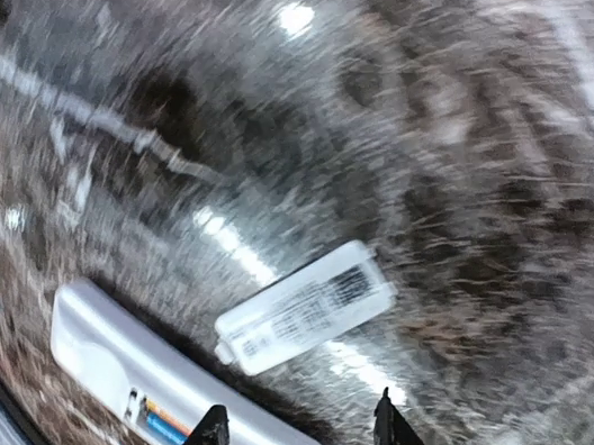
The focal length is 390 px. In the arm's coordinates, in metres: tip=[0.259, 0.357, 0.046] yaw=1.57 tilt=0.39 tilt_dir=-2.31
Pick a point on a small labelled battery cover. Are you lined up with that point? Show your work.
Small labelled battery cover: pixel (341, 290)
Where the gripper would land: (330, 363)
Offset right in the picture ≈ 0.003 m
Offset up in the picture ≈ 0.027 m
Picture right, in the arm's axes = (cos(yaw), sin(yaw)) = (cos(1.57), sin(1.57)) = (0.001, 1.000)
Picture up, in the arm's axes = (-sin(yaw), cos(yaw)) = (-1.000, 0.001)
Move = offset right × picture right + offset up × picture up = 0.003 × (0.001, 1.000) + 0.027 × (-1.000, 0.001) = (-0.027, 0.003) m
Goal = tip + move = (0.259, 0.357) + (-0.027, 0.003) = (0.232, 0.360) m
Length of the move = √((-0.027)² + 0.003²) = 0.027 m
Lined up (within 0.02 m)? 0.027 ≥ 0.02, so no
